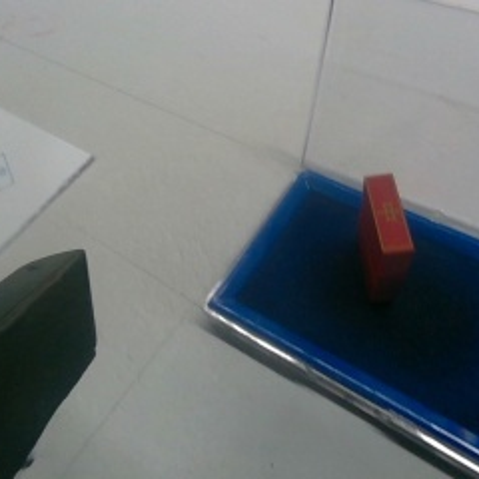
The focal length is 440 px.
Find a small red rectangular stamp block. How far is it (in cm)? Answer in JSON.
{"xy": [384, 236], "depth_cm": 14.3}
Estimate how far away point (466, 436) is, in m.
0.148
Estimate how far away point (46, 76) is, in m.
0.304
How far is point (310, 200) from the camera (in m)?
0.206
